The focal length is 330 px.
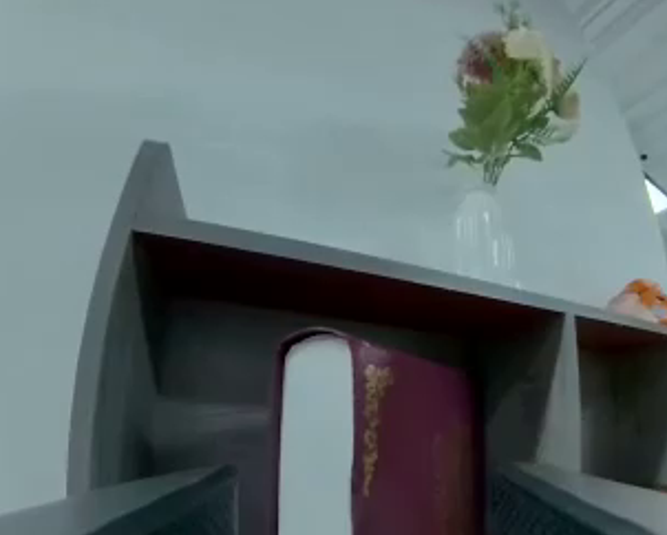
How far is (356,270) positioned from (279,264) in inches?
1.71

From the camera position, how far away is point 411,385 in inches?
6.24

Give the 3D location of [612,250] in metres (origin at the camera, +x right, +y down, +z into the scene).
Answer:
(0.512, -0.041, 0.492)

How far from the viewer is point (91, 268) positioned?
273mm

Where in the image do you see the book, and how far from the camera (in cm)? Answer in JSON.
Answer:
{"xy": [411, 483], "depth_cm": 13.9}

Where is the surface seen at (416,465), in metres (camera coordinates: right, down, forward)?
(0.040, 0.099, 0.146)

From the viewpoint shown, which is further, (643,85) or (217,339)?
(643,85)

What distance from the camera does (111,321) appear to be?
14.9cm

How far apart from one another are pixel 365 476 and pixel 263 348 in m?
0.189

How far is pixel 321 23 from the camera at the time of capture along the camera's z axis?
1.531ft

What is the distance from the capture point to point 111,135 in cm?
31.9

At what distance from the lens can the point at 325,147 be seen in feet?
1.261

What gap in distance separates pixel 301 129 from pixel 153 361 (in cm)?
29.1

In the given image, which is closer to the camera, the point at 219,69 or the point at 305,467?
the point at 305,467

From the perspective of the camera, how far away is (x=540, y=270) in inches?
16.24

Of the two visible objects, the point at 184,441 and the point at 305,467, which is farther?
the point at 184,441

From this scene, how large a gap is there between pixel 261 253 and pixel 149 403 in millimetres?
158

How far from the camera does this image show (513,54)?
0.258m
